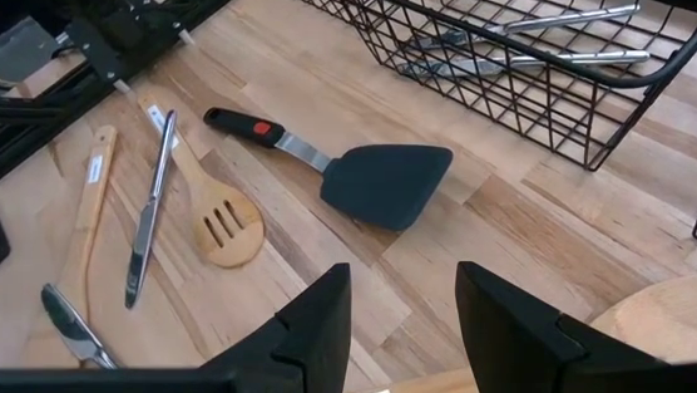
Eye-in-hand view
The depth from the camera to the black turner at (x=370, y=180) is 33.6 cm.
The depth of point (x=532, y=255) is 28.4 cm.
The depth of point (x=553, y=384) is 5.8 cm.
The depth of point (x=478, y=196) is 32.0 cm.
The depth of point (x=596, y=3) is 38.3 cm.
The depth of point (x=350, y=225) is 34.4 cm.
